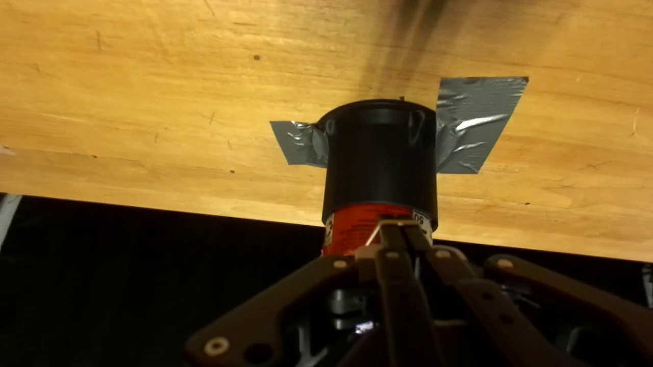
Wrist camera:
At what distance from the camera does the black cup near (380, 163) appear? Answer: I'd say 0.245 meters.
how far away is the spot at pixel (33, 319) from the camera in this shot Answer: Looks like 0.665 meters.
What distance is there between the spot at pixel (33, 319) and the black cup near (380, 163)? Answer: It's about 0.742 meters.
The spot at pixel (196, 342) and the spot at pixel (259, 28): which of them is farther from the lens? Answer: The spot at pixel (259, 28) is the more distant one.
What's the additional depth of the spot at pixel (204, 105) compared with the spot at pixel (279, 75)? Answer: 0.039 meters more distance.
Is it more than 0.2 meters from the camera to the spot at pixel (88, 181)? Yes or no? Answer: yes
